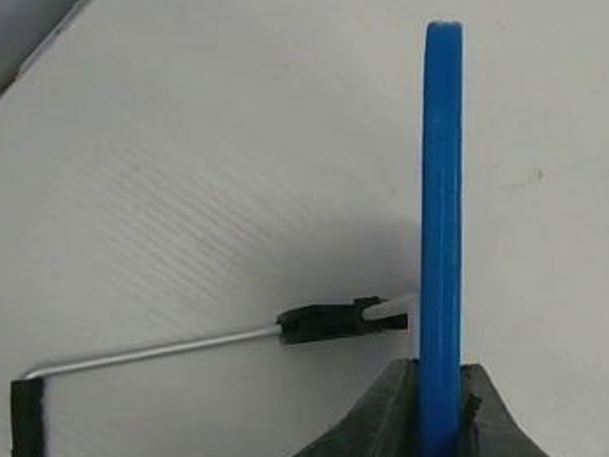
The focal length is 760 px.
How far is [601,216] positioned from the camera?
1.168ft

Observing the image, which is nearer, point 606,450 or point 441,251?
point 441,251

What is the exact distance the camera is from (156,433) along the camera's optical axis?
31.4cm

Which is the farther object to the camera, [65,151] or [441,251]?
[65,151]

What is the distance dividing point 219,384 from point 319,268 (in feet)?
0.208

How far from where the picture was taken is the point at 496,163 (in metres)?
0.352

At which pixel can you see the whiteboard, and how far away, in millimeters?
(440,177), 109 millimeters

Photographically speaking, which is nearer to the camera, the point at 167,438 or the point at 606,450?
the point at 167,438

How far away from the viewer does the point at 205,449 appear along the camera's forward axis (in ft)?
1.035

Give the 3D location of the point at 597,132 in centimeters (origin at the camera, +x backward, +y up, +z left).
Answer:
(-36.2, 4.9, -14.6)

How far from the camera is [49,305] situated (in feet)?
1.039

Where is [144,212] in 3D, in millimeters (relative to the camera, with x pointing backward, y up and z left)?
(-326, 5, 62)

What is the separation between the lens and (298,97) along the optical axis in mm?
343

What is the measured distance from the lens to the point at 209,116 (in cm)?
33.6

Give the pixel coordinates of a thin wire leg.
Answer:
[167, 347]

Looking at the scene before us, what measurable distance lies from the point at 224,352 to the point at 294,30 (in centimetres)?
14.3

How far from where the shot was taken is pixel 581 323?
1.137 ft

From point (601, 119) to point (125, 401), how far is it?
254mm

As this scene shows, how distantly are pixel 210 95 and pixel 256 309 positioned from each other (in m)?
0.091
